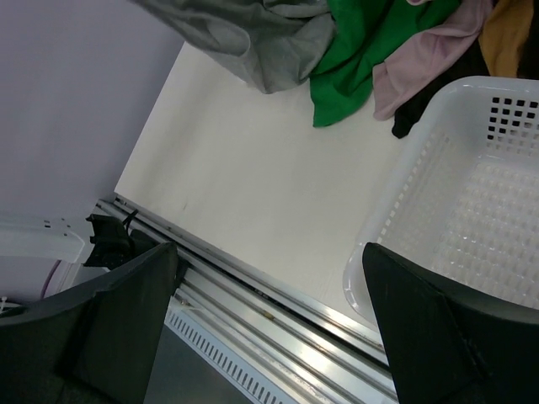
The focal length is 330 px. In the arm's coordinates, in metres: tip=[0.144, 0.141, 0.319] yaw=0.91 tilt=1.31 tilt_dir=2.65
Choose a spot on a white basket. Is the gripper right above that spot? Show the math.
White basket: pixel (396, 194)
Going straight down, the gripper lands at: (414, 303)
Error right in the image ~ 0.018 m, ignoring height (the point only appears left of the landing spot because of the viewpoint)
Error up in the image ~ 0.100 m
Image right, in the arm's axes = (cos(yaw), sin(yaw)) = (cos(0.91), sin(0.91)) = (0.614, 0.790)
Image up, in the arm's axes = (-sin(yaw), cos(yaw)) = (-0.790, 0.614)
Move = error right * image right + error up * image up = 0.018 * (0.614, 0.790) + 0.100 * (-0.790, 0.614) = (-0.068, 0.076) m
Target = tip + move = (0.144, 0.141) + (-0.068, 0.076) = (0.076, 0.217) m
Distance to move = sqrt((-0.068)**2 + 0.076**2) = 0.102 m
Lined up (within 0.02 m)? 0.102 >= 0.02, so no
